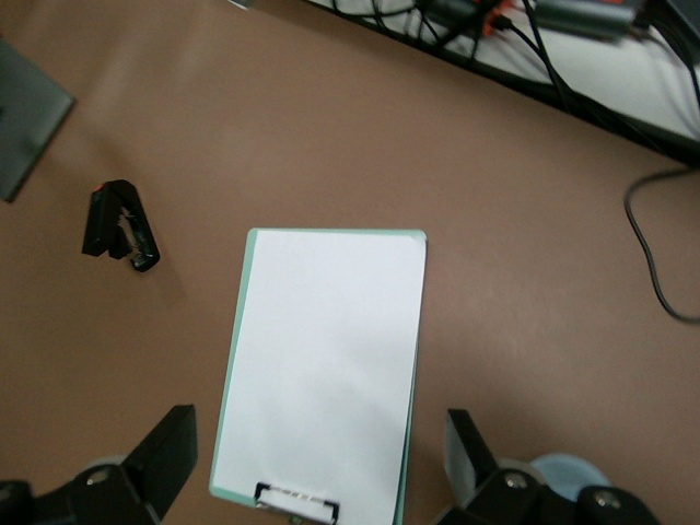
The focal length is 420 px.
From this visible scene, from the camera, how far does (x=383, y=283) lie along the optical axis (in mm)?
449

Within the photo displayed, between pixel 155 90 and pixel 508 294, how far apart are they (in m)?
0.589

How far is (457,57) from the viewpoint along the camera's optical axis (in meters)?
0.485

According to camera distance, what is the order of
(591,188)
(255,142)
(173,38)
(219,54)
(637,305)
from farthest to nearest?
1. (173,38)
2. (219,54)
3. (255,142)
4. (591,188)
5. (637,305)

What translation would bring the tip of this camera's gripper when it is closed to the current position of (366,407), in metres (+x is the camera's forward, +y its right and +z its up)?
(0.264, 0.025, -0.085)

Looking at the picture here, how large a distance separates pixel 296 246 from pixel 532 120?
0.287 m

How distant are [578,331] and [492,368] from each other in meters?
0.082

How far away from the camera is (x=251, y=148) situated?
0.553 meters

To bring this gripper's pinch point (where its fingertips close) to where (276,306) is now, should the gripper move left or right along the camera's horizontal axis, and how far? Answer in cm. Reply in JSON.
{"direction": "left", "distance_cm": 7.8}

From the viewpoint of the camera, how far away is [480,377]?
398mm

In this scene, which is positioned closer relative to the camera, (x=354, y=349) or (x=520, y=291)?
(x=520, y=291)

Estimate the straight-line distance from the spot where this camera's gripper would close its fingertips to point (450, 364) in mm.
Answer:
271

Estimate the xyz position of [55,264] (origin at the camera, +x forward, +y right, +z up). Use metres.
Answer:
(0.642, -0.456, 0.000)

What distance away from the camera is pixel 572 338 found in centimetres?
37.7

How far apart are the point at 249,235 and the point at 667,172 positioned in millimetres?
439

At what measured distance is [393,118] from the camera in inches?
19.25

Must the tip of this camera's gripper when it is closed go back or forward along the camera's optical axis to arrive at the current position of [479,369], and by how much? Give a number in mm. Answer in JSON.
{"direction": "forward", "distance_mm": 236}

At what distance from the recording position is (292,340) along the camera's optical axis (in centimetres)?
47.3

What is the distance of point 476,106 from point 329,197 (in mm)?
190

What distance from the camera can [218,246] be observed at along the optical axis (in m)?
0.538

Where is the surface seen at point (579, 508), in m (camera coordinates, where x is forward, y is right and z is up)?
(0.098, 0.053, -0.057)

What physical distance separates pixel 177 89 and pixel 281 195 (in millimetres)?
268

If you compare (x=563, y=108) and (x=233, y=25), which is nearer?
(x=563, y=108)

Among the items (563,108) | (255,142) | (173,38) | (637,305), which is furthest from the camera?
(173,38)

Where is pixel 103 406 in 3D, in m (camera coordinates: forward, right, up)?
(0.552, -0.328, -0.187)

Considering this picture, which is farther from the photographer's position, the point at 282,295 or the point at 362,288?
the point at 282,295

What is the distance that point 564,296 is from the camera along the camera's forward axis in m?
0.387
